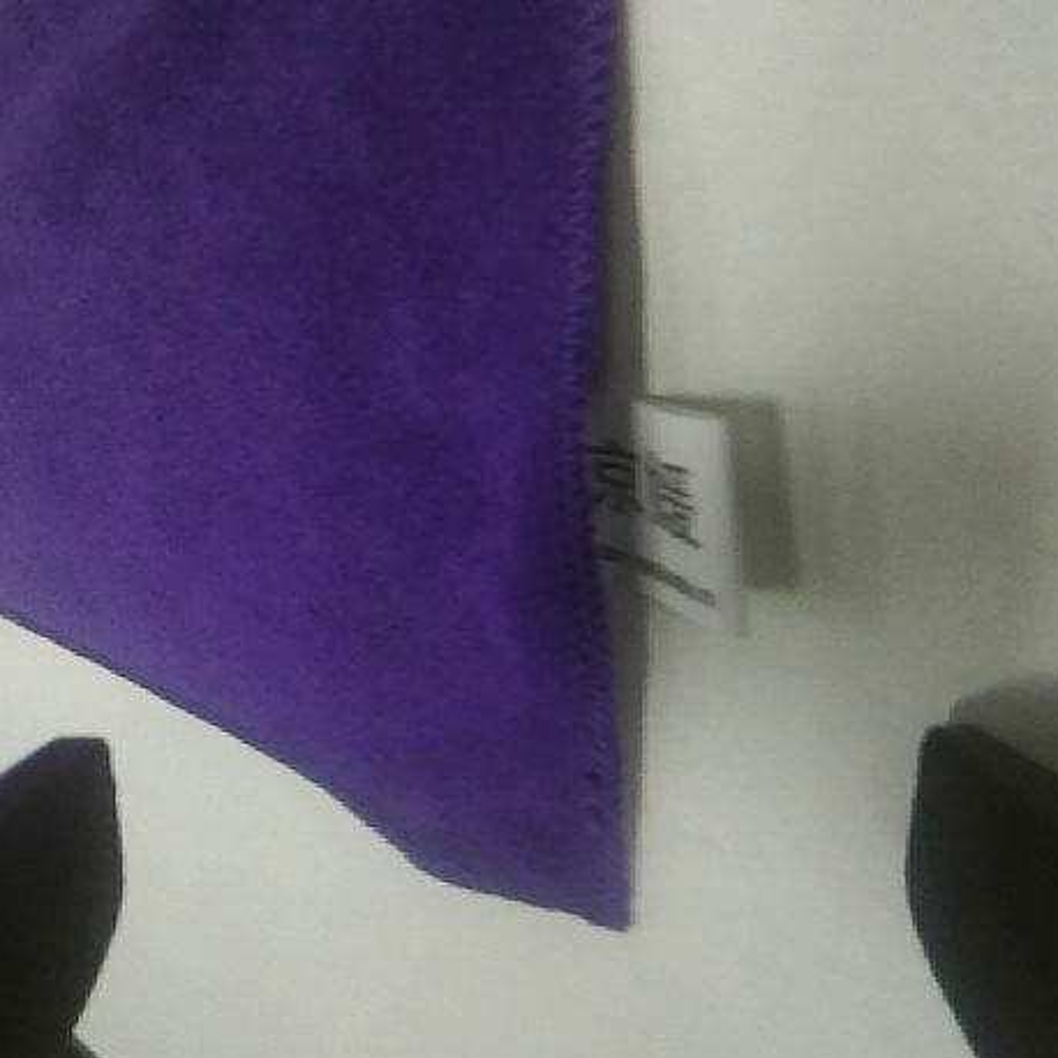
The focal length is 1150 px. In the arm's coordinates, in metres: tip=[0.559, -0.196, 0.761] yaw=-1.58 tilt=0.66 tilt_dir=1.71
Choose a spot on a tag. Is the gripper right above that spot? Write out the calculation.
Tag: at (680, 511)
Where the gripper would land: (608, 735)
Error right in the picture ≈ 0.007 m
Error up in the picture ≈ 0.031 m
Picture right, in the arm's axes = (cos(yaw), sin(yaw)) = (cos(-1.58), sin(-1.58)) = (-0.009, -1.000)
Picture up, in the arm's axes = (-sin(yaw), cos(yaw)) = (1.000, -0.009)
Move = error right × picture right + error up × picture up = 0.007 × (-0.009, -1.000) + 0.031 × (1.000, -0.009) = (0.031, -0.007) m
Target = tip + move = (0.559, -0.196) + (0.031, -0.007) = (0.590, -0.203) m
Distance to move = √(0.031² + (-0.007)²) = 0.032 m
Lined up (within 0.02 m)? 0.032 ≥ 0.02, so no
